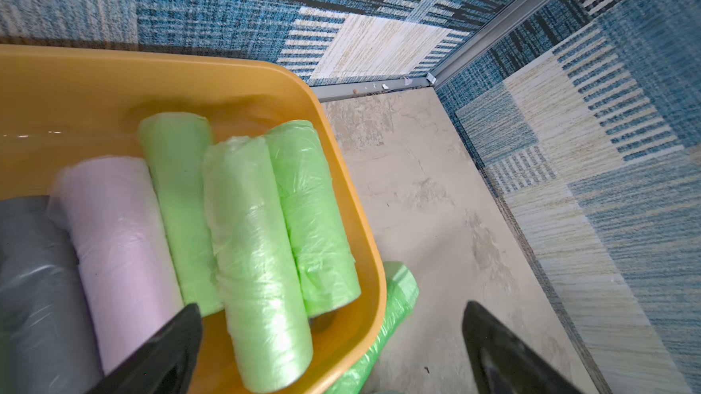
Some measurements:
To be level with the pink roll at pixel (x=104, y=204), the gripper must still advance seven centimetres.
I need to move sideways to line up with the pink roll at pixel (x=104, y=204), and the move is thirteen centimetres to the left.
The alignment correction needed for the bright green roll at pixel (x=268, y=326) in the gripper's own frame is four centimetres to the left and six centimetres down.
